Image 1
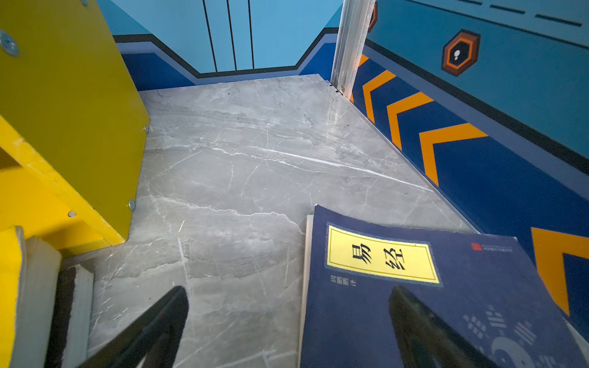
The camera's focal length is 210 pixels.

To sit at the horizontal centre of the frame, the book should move left.
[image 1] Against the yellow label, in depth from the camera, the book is closer.
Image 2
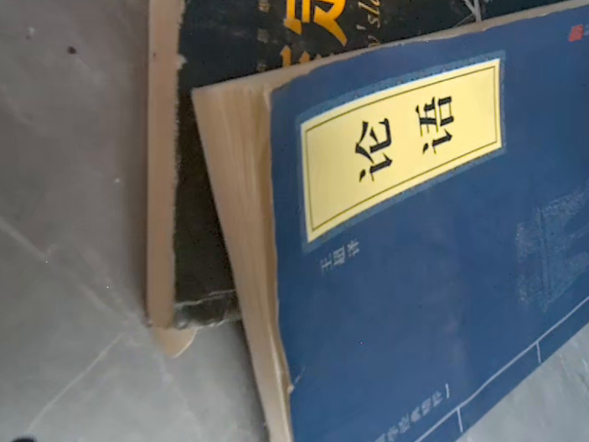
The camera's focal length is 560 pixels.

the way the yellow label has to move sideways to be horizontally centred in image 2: left.
